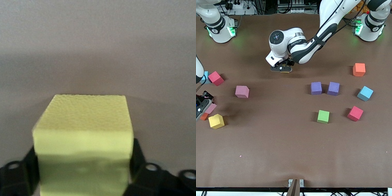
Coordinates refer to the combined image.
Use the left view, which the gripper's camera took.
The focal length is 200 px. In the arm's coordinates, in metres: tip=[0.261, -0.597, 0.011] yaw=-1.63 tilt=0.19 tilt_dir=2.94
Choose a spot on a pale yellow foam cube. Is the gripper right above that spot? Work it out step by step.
Pale yellow foam cube: at (84, 150)
Spot straight below the gripper: (88, 153)
Gap right in the image: about 0.001 m
Gap up in the image: about 0.027 m
Image right, in the arm's axes = (cos(yaw), sin(yaw)) = (cos(-1.63), sin(-1.63)) = (-0.059, -0.998)
Image up, in the arm's axes = (-sin(yaw), cos(yaw)) = (0.998, -0.059)
Move = gap right * image right + gap up * image up = 0.001 * (-0.059, -0.998) + 0.027 * (0.998, -0.059) = (0.027, -0.003) m
Target = tip + move = (0.261, -0.597) + (0.027, -0.003) = (0.288, -0.600) m
Length of the move = sqrt(0.027^2 + (-0.003)^2) = 0.027 m
Lined up (within 0.02 m)? 0.027 >= 0.02, so no
